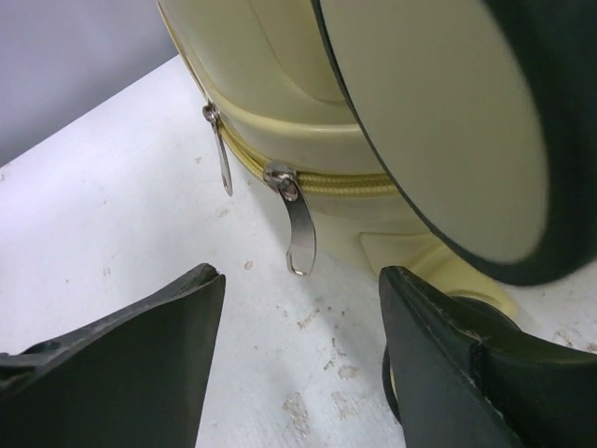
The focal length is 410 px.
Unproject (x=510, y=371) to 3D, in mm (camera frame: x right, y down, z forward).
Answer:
(30, 21, 55)

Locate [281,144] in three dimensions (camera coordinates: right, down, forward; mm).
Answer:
(-5, -24, 125)

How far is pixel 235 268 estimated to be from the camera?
27.5 centimetres

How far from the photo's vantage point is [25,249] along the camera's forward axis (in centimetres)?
38.3

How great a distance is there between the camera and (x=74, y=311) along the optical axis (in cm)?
30.8

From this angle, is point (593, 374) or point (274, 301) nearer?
point (593, 374)

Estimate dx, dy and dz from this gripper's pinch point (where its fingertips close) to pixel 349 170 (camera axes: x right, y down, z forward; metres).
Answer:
(0.015, -0.034, -0.028)

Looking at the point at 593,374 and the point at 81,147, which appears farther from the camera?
the point at 81,147

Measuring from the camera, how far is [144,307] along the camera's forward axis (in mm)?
98

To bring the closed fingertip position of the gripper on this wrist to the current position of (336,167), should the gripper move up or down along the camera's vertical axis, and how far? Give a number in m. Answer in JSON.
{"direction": "up", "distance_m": 0.035}

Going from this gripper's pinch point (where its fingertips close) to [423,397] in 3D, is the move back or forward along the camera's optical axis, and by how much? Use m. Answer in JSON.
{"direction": "back", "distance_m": 0.053}

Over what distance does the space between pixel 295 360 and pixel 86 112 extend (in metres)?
0.487

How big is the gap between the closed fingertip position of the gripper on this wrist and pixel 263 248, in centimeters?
12.9

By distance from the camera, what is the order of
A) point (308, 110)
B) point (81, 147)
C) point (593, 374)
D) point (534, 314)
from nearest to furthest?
point (593, 374)
point (308, 110)
point (534, 314)
point (81, 147)

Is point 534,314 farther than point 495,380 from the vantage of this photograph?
Yes

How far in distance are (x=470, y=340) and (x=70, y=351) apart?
0.072 metres

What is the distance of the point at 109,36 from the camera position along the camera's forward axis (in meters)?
0.505

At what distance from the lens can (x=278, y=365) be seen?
22.2 centimetres

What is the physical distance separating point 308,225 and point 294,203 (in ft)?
0.037

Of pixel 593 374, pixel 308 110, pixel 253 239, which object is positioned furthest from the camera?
pixel 253 239

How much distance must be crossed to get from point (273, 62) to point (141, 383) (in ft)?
0.268

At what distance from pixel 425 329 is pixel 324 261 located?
15.8 cm

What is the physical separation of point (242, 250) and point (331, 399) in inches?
4.71

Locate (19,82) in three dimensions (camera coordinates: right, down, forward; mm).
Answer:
(-339, -172, 494)

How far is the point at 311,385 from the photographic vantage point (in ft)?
0.685

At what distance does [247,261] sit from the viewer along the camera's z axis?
0.901 ft

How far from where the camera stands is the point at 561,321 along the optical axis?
18.3cm
